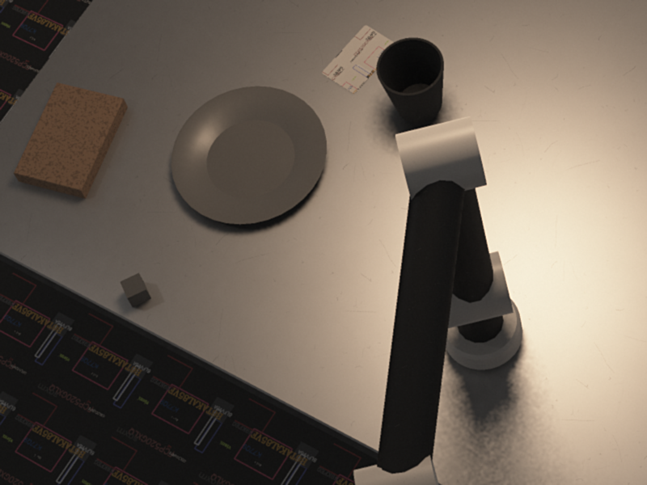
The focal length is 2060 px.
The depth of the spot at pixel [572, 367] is 231 centimeters.
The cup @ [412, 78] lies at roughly 251 centimeters from the camera.
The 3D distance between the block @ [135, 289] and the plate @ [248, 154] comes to 22 centimeters.
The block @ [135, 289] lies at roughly 243 centimeters from the camera.
